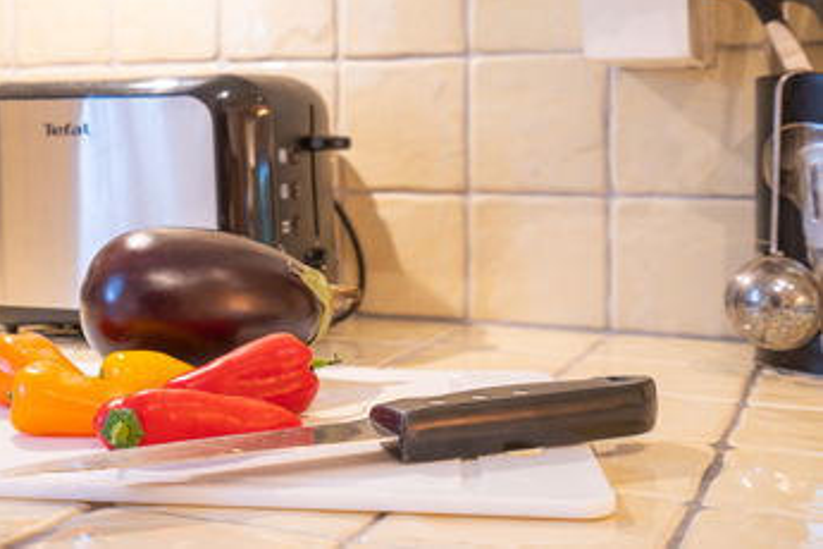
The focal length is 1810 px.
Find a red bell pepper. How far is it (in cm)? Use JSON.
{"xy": [184, 416], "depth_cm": 74.1}
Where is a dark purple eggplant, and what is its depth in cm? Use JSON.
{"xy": [199, 294], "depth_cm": 86.7}
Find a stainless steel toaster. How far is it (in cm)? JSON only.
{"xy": [144, 175], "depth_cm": 105.0}
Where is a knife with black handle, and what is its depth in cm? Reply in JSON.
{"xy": [428, 426], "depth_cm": 72.3}
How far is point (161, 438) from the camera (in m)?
0.737
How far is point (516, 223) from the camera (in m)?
1.137
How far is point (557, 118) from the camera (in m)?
1.122
